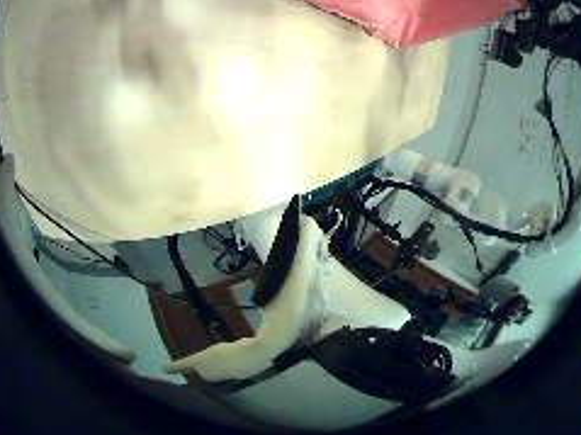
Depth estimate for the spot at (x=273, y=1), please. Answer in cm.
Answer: approx. 9.4 centimeters
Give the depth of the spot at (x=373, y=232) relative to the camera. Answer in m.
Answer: approx. 1.647 meters
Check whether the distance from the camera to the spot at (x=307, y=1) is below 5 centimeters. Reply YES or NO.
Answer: NO
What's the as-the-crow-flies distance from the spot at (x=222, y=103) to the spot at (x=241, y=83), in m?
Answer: approx. 0.030 meters
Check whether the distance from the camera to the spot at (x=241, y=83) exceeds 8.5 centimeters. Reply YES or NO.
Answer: YES
